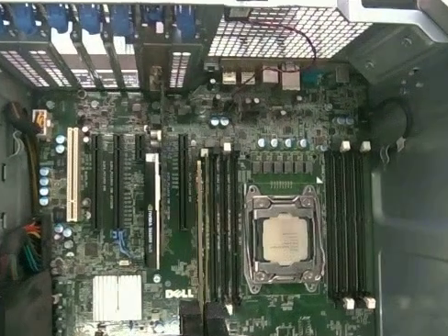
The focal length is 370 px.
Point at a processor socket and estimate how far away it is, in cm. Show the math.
Position in the image: (283, 246)
Opposite edges: (284, 196), (284, 282)
Size in the image = 282 - 196 = 86 px
Actual size: about 8.1 cm
Distance from the camera = focal length * actual size / size in the image = 370 * 8.1 / 86 = 34.8 cm
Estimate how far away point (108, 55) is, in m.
0.264
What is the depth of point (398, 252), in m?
0.322
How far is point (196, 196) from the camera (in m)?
0.346
